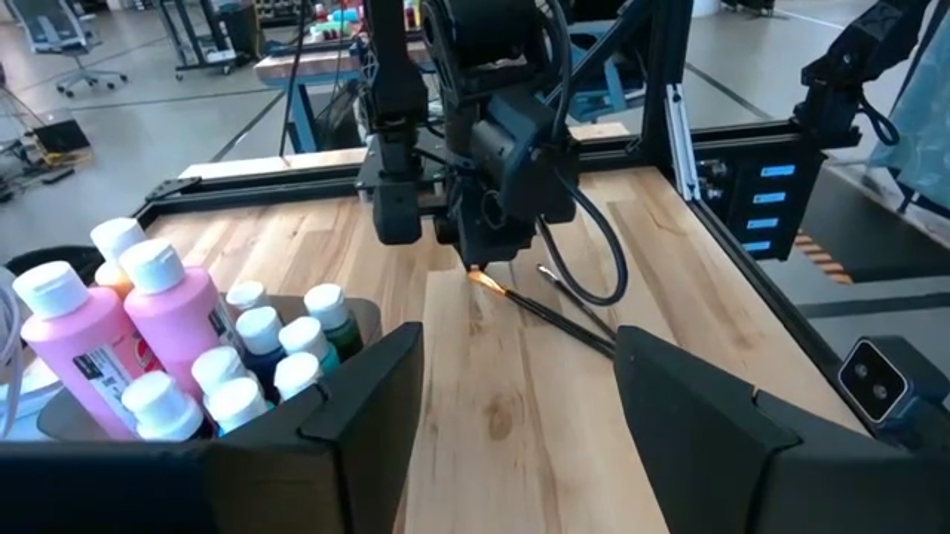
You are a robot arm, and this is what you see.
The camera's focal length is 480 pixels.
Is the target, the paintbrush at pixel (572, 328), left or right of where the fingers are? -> right
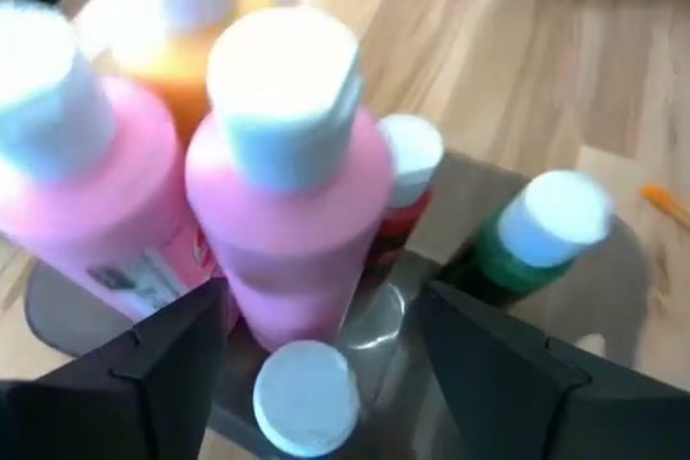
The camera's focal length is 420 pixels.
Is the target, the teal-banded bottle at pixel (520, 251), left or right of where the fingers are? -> right
